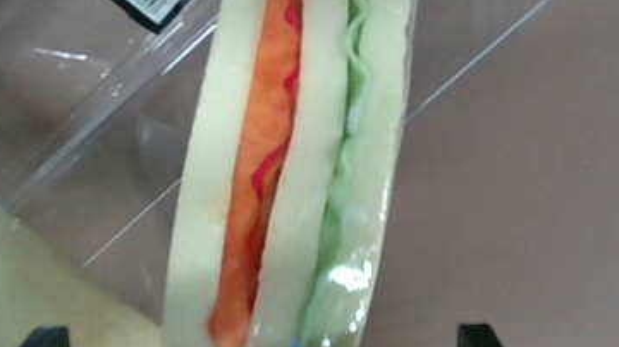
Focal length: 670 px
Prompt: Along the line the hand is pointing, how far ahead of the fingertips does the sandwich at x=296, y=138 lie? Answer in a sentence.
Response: Ignoring sideways offset, the sandwich at x=296, y=138 is ahead of the fingertips along the tool axis by 1.6 cm.

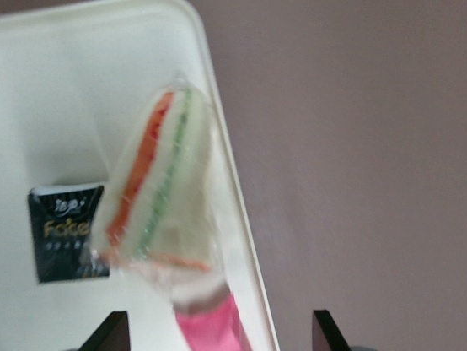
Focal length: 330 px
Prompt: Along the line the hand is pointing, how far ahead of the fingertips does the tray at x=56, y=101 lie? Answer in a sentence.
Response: Ignoring sideways offset, the tray at x=56, y=101 is ahead of the fingertips along the tool axis by 12.0 cm.

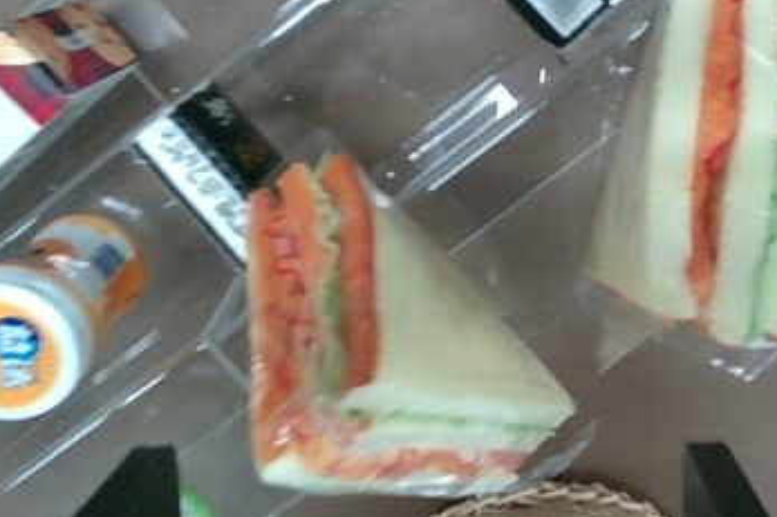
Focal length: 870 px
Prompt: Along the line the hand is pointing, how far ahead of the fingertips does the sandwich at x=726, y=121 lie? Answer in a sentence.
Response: Ignoring sideways offset, the sandwich at x=726, y=121 is ahead of the fingertips along the tool axis by 10.1 cm.

